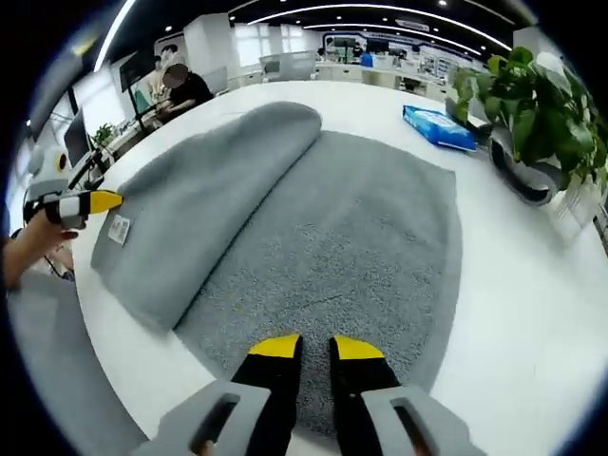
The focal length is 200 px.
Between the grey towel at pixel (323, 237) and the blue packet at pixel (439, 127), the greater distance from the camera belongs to the blue packet.
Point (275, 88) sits 69.5 cm from the camera.
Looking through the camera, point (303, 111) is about 24.8 cm away.
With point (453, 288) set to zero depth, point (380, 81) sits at 224.8 cm.
